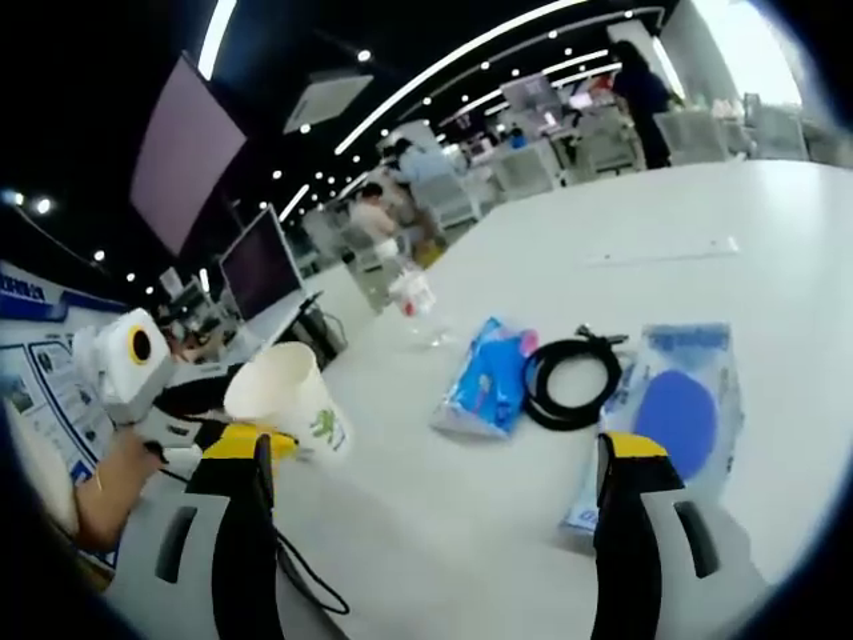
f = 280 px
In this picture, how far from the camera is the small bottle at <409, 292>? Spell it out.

Four hundred one millimetres.

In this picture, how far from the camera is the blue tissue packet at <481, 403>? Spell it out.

Two hundred sixty-one millimetres.

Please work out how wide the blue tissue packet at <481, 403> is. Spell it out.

Sixty-nine millimetres.

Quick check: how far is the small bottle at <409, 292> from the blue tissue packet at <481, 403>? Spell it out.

One hundred ninety-nine millimetres.

